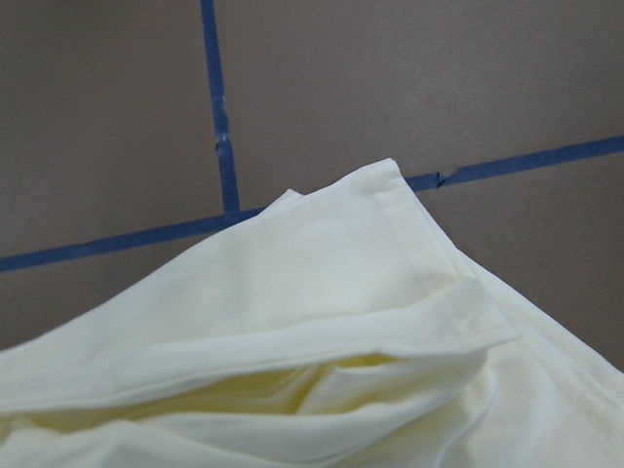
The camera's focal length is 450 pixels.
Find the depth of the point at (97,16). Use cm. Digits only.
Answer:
35.1
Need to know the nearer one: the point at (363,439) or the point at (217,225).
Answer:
point at (363,439)
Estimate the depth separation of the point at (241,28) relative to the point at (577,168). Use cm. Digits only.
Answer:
7.0
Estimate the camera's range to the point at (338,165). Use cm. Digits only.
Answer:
27.4
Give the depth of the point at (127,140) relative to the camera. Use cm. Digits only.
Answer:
29.8
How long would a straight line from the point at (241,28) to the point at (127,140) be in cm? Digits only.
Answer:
11.7
